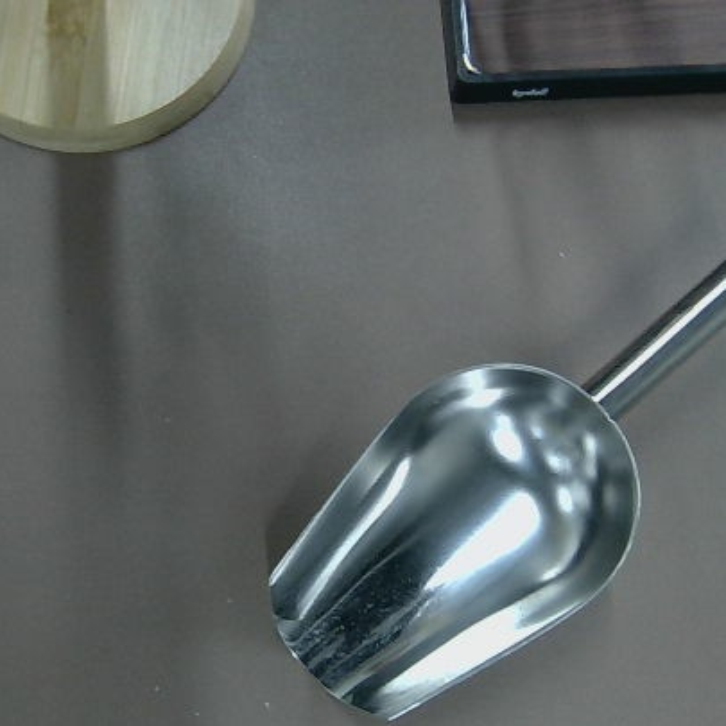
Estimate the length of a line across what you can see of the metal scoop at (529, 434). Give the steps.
True span ≈ 8.4 cm
Endpoints: (467, 372), (631, 536)
Apparent span = √((631 - 467)² + (536 - 372)²) = 232 px
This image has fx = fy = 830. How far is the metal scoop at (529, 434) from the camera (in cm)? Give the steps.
Depth = focal length · true span / apparent span = 830 · 8.4 / 232 = 30.1 cm
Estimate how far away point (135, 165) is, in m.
0.36
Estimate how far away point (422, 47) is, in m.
0.38
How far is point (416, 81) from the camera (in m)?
0.37
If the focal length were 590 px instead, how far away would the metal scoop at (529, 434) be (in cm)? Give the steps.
Depth = focal length · true span / apparent span = 590 · 8.4 / 232 = 21.4 cm
